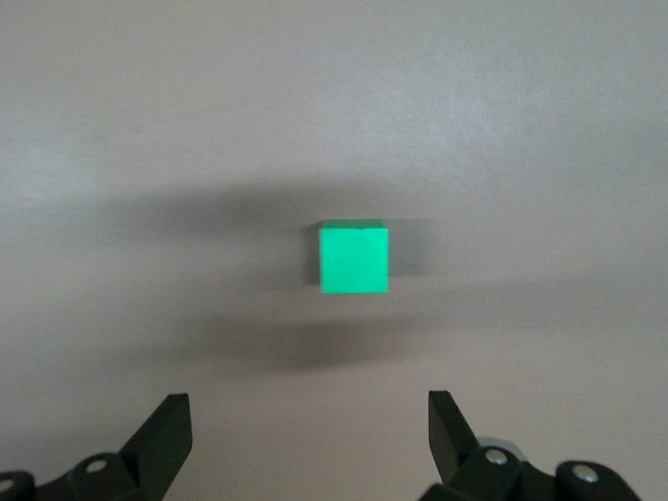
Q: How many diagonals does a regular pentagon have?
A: A regular pentagon has five diagonals.
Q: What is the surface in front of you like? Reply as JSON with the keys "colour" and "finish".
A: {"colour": "grey", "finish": "smooth, slightly shiny"}
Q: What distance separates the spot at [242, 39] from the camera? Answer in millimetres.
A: 219 mm.
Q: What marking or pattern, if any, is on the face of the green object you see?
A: None, it's plain
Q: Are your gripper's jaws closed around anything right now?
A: No, the jaws are apart with nothing held between them.
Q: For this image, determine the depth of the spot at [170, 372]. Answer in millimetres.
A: 266 mm.
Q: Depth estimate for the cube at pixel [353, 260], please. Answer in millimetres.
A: 219 mm.
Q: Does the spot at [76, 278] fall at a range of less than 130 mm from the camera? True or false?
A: False.
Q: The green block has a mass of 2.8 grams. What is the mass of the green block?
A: 2.8 grams
